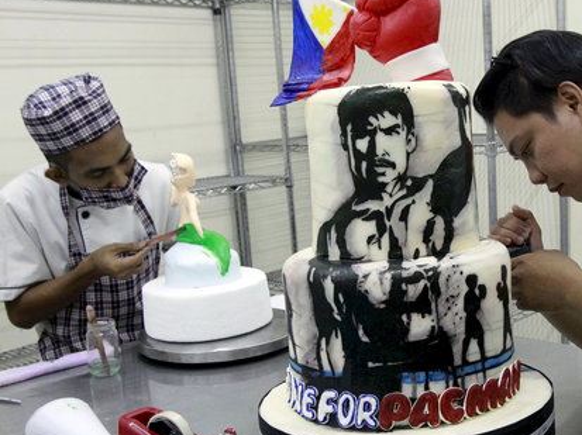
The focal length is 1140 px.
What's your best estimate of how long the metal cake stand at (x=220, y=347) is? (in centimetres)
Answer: Best guess, 27.4 centimetres.
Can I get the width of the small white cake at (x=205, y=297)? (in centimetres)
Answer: 24.1 centimetres
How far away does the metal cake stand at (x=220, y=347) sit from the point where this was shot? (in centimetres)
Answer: It's about 214.9 centimetres away.
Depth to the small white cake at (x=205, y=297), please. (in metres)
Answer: Somewhere near 2.140 metres.
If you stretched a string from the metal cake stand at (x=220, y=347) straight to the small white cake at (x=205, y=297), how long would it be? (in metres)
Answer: Somewhere around 0.098 metres.
